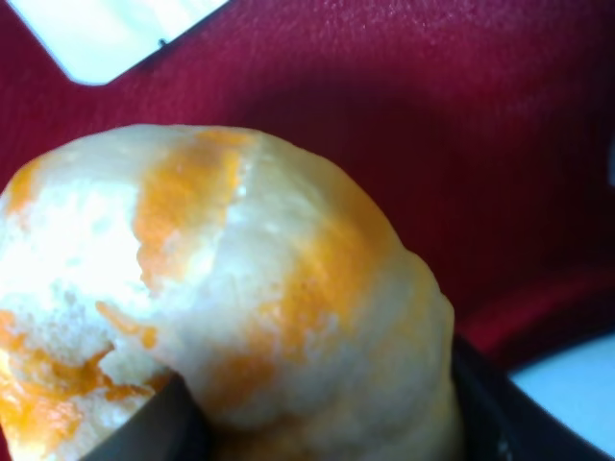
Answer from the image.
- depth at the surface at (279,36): 16.4 centimeters.
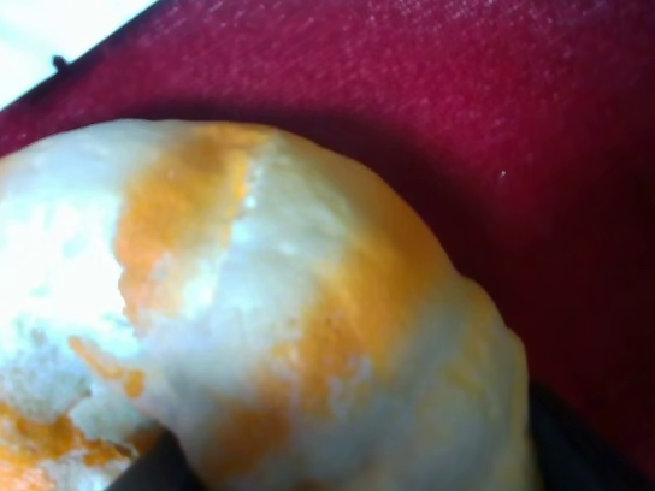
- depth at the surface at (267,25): 11.1 centimeters.
